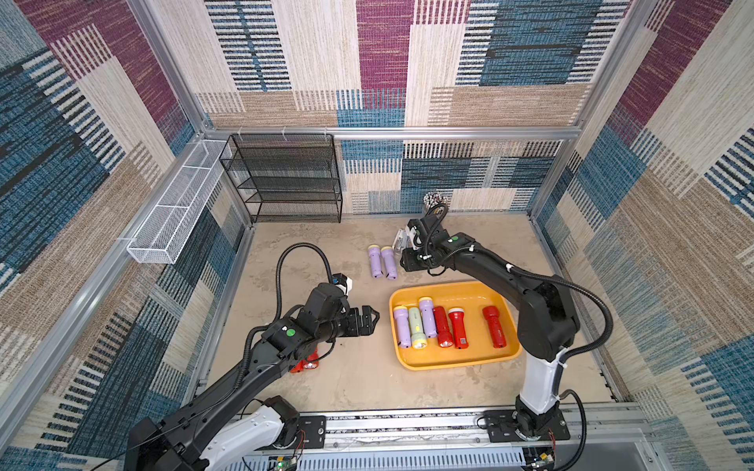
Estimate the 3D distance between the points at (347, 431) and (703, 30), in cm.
117.6
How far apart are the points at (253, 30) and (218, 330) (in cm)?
88.0
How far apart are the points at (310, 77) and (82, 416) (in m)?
0.918
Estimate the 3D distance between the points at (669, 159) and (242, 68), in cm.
107.7
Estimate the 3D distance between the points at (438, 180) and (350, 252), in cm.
43.6
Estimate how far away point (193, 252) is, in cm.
90.8
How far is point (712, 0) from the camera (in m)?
0.580
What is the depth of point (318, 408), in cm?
79.1
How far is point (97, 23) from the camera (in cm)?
60.4
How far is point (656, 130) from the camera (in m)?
0.701
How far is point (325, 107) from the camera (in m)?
0.907
